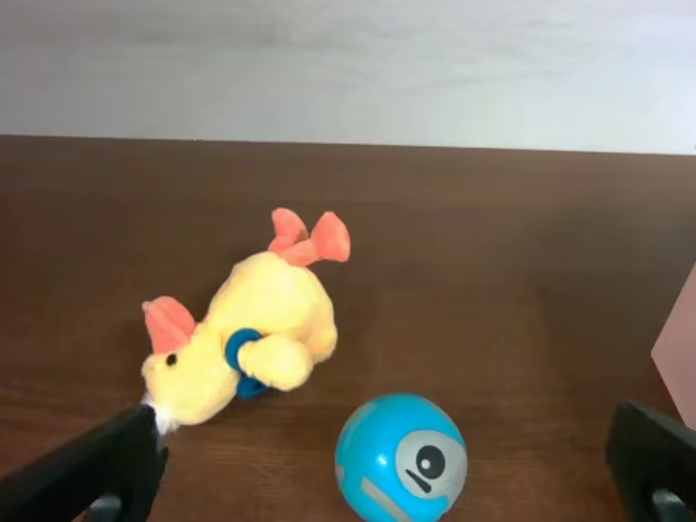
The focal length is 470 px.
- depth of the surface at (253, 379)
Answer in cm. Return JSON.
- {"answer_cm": 26.6}
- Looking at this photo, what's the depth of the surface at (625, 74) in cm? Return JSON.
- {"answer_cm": 51.3}
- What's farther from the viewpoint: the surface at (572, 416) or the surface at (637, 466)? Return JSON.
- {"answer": "surface at (572, 416)"}
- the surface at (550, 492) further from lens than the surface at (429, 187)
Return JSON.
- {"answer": false}
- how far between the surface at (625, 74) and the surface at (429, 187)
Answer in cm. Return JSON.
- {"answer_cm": 27.0}
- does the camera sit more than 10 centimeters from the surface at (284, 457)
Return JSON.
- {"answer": true}
